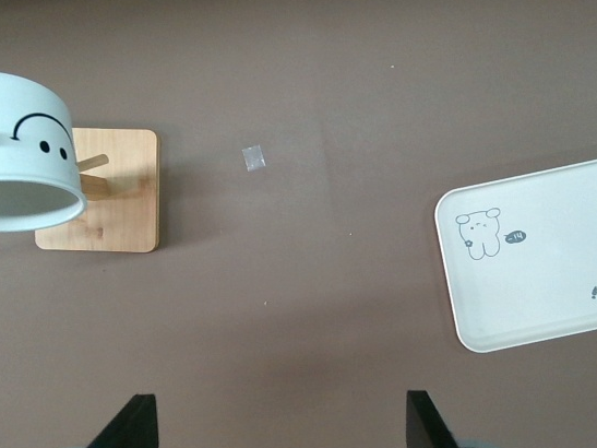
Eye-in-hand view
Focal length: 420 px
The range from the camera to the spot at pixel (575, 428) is 21.3 inches.
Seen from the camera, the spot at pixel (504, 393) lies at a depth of 21.5 inches.
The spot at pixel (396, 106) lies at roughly 21.8 inches from the camera.
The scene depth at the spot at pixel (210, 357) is 22.0 inches.
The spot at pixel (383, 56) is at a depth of 21.8 inches.
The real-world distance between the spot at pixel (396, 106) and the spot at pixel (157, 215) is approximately 13.4 inches.
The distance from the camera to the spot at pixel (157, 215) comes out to 21.8 inches.
